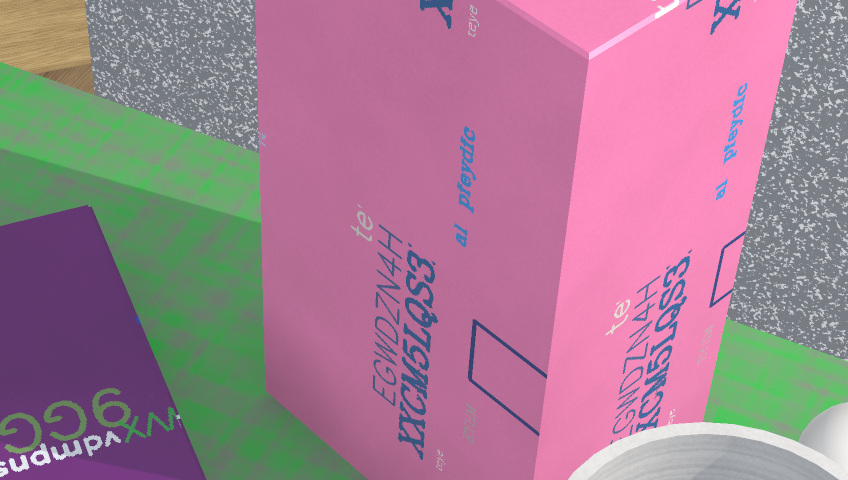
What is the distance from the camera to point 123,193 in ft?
1.79

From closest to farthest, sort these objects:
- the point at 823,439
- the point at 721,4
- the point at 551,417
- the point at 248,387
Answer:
the point at 721,4, the point at 551,417, the point at 823,439, the point at 248,387

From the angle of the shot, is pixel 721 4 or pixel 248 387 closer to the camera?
pixel 721 4

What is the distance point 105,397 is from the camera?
0.46m

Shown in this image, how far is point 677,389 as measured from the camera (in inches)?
17.51

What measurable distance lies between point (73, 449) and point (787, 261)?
11.68 inches

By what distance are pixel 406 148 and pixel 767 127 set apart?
78 mm

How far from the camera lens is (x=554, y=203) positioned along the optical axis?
358 mm

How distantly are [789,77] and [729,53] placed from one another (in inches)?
9.49

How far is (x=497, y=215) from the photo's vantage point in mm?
374

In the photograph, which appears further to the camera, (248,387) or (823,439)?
(248,387)

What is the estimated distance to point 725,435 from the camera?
37.0 cm

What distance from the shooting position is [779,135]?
0.62m

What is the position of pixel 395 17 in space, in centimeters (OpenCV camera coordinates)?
(-0.6, -4.4, 36.8)

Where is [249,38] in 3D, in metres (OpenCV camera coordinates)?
(-0.065, -0.075, 0.698)

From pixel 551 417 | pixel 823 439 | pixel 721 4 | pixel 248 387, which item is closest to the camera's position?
pixel 721 4

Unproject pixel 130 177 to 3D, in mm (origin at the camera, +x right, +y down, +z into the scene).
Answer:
(-86, -18, 550)

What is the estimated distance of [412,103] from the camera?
1.239ft

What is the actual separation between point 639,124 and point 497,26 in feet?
0.11

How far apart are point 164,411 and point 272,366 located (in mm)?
37

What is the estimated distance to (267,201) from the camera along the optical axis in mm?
442

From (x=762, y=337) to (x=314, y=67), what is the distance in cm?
17.6

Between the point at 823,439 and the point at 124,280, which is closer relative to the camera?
the point at 823,439
